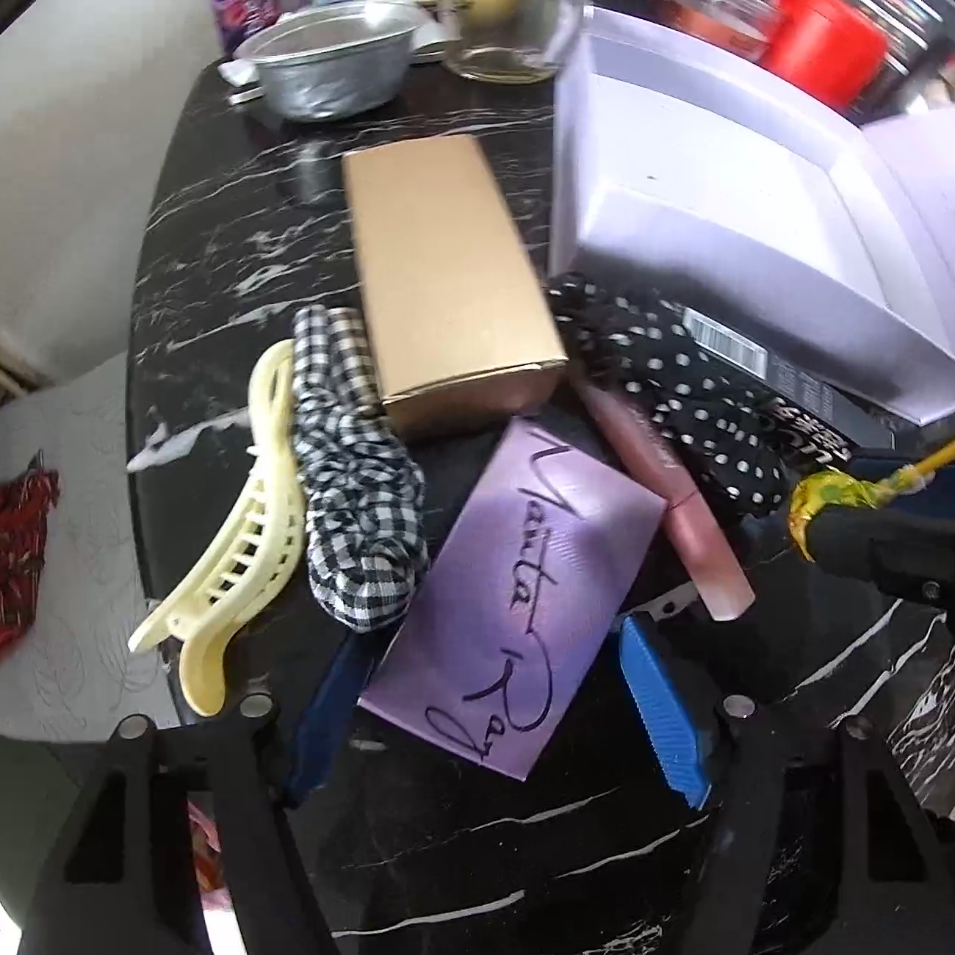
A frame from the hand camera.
Exceeds 20 millimeters in width: the purple box @ (496,644)?
Yes.

Let me know the depth of the purple box @ (496,644).
108 millimeters.

